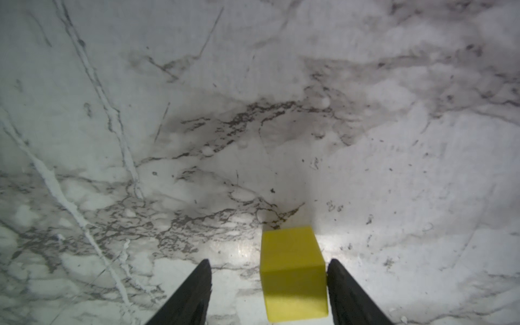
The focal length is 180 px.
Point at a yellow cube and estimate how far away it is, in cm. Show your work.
Location: (293, 273)
Edges: (260, 278), (325, 270)
Span in the image = √((325 − 260)² + (278 − 270)²) = 65 px
Real span ≈ 3.0 cm
Distance = focal length × real span ÷ span in the image = 180 × 3.0 ÷ 65 = 8.3 cm
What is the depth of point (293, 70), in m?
0.089
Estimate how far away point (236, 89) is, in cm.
9.1
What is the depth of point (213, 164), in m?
0.101
